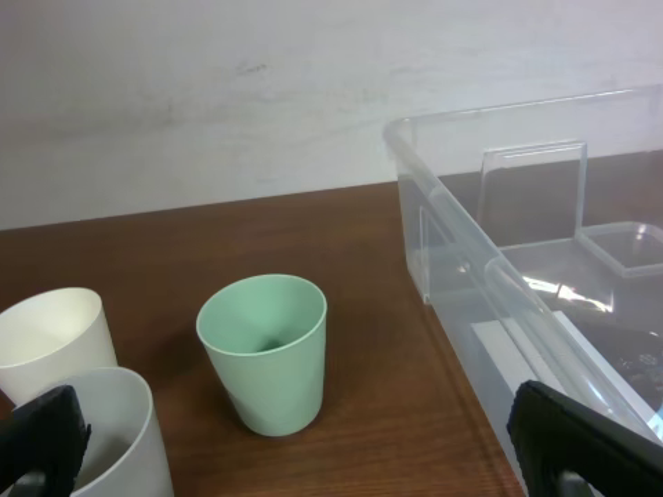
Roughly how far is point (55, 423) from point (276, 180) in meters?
0.558

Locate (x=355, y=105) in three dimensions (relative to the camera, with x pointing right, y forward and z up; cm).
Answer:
(3.0, 58.5, 18.5)

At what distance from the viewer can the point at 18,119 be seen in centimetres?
55.8

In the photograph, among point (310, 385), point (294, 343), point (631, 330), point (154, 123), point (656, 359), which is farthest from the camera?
point (154, 123)

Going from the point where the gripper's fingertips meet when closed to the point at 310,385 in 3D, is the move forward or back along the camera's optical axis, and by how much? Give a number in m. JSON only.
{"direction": "forward", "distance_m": 0.176}

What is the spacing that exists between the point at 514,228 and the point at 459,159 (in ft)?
0.311

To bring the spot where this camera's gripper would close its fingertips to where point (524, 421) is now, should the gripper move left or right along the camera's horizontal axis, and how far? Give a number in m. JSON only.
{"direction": "right", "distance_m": 0.047}

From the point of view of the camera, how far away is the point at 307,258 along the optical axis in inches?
18.79

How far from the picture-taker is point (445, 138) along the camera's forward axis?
1.310 feet

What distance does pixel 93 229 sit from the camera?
1.947 ft

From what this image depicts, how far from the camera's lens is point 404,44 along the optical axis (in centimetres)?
55.5

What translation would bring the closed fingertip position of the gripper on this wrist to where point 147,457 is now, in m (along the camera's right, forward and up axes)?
(-0.078, 0.106, -0.063)

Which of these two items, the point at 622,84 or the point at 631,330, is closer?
the point at 631,330

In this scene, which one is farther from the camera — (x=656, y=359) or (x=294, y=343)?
(x=656, y=359)

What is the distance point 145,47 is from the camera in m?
0.531

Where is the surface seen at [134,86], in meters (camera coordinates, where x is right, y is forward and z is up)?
(-0.250, 0.551, 0.206)

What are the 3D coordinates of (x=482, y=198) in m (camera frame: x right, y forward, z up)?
(0.140, 0.427, 0.047)

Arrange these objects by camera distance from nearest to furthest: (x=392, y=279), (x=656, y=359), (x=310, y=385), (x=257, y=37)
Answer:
(x=310, y=385) < (x=656, y=359) < (x=392, y=279) < (x=257, y=37)

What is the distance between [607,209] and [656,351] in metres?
0.170

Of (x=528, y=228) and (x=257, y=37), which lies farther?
(x=257, y=37)

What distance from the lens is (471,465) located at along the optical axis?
10.34 inches

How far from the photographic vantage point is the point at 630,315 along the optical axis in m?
0.358

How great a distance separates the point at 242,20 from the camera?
526mm

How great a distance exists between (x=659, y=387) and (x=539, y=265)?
0.149 metres

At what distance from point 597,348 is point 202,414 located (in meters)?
0.284

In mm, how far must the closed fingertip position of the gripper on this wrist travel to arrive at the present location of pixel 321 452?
205

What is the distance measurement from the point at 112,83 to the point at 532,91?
537 mm
